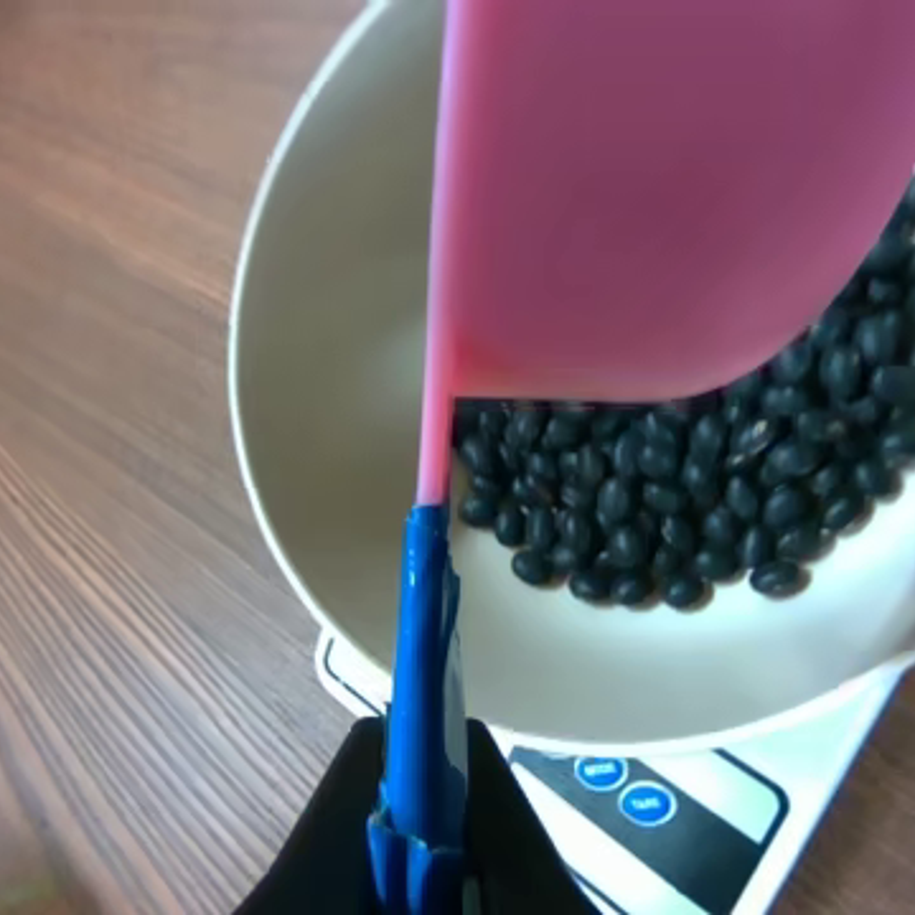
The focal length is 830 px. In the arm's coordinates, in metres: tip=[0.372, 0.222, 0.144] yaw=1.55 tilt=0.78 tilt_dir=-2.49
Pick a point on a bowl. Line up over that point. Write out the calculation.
Bowl: at (611, 682)
Where the gripper would land: (607, 698)
Offset right in the image ≈ -0.004 m
Offset up in the image ≈ 0.001 m
Image right, in the arm's axes = (cos(yaw), sin(yaw)) = (cos(1.55), sin(1.55)) = (0.021, 1.000)
Image up, in the arm's axes = (-sin(yaw), cos(yaw)) = (-1.000, 0.021)
Move = offset right * image right + offset up * image up = -0.004 * (0.021, 1.000) + 0.001 * (-1.000, 0.021) = (-0.001, -0.004) m
Target = tip + move = (0.372, 0.222) + (-0.001, -0.004) = (0.371, 0.218) m
Length of the move = sqrt((-0.001)^2 + (-0.004)^2) = 0.004 m
Lined up before the move (within 0.02 m)? 0.004 < 0.02, so yes
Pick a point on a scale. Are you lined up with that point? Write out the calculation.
Scale: at (677, 829)
Where the gripper would land: (607, 698)
Offset right in the image ≈ -0.009 m (measured in the arm's xy plane; from this camera angle, the point appears right of the landing spot)
Offset up in the image ≈ -0.040 m
Image right, in the arm's axes = (cos(yaw), sin(yaw)) = (cos(1.55), sin(1.55)) = (0.021, 1.000)
Image up, in the arm's axes = (-sin(yaw), cos(yaw)) = (-1.000, 0.021)
Move = offset right * image right + offset up * image up = -0.009 * (0.021, 1.000) + (-0.040) * (-1.000, 0.021) = (0.040, -0.010) m
Target = tip + move = (0.372, 0.222) + (0.040, -0.010) = (0.412, 0.212) m
Length of the move = sqrt(0.040^2 + (-0.010)^2) = 0.041 m
Lined up (within 0.02 m)? 0.041 >= 0.02, so no
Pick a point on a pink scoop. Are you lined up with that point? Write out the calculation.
Pink scoop: at (682, 138)
Where the gripper would land: (607, 698)
Offset right in the image ≈ 0.035 m
Offset up in the image ≈ 0.062 m
Image right, in the arm's axes = (cos(yaw), sin(yaw)) = (cos(1.55), sin(1.55)) = (0.021, 1.000)
Image up, in the arm's axes = (-sin(yaw), cos(yaw)) = (-1.000, 0.021)
Move = offset right * image right + offset up * image up = 0.035 * (0.021, 1.000) + 0.062 * (-1.000, 0.021) = (-0.061, 0.036) m
Target = tip + move = (0.372, 0.222) + (-0.061, 0.036) = (0.311, 0.258) m
Length of the move = sqrt((-0.061)^2 + 0.036^2) = 0.071 m
Lined up (within 0.02 m)? 0.071 >= 0.02, so no
